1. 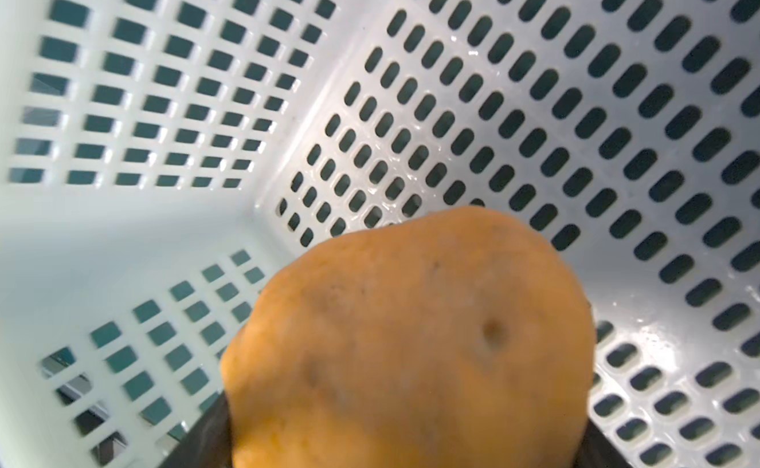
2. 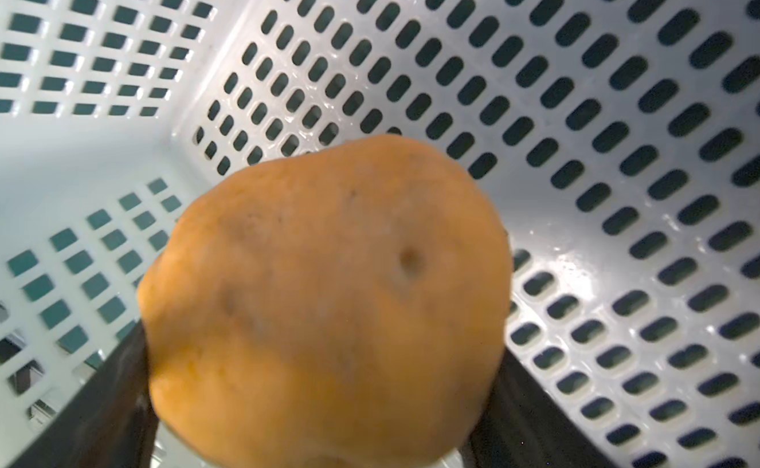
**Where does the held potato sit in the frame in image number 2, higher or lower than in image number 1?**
higher

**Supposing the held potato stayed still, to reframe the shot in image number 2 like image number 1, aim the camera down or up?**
up

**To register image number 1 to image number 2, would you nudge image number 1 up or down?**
up

